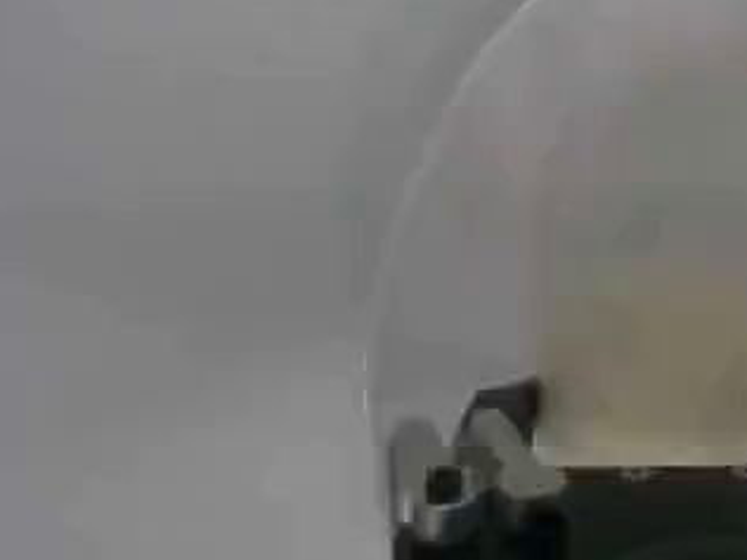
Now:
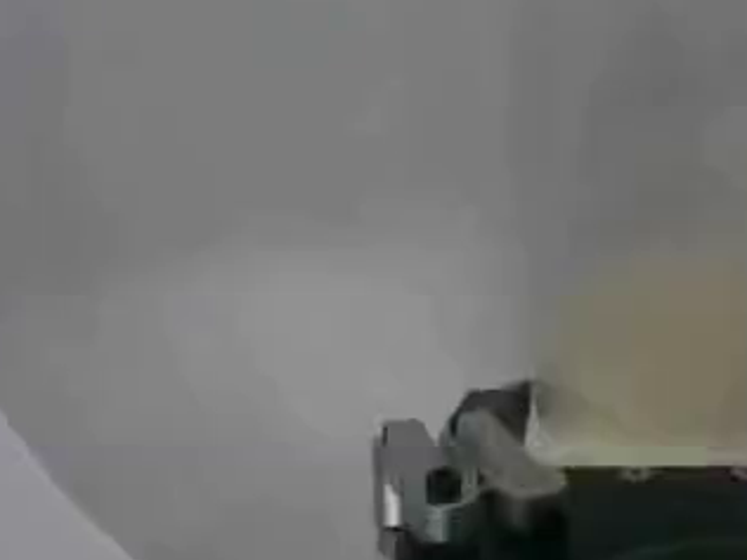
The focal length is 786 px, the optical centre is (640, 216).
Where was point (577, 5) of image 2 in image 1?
out of view
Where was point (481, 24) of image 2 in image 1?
out of view
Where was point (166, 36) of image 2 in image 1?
[550, 285]
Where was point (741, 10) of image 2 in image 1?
out of view
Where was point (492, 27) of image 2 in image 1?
out of view
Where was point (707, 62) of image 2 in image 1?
out of view
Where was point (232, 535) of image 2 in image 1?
out of view
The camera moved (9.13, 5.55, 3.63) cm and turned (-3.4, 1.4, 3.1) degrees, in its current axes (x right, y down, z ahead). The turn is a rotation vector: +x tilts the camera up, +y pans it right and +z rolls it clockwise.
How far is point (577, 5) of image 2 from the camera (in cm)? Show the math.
In image 1: out of view, so can't triangulate
Depth by eye ≈ 22.6 cm
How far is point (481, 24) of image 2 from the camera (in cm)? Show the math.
In image 1: out of view, so can't triangulate
Depth by eye ≈ 22.1 cm
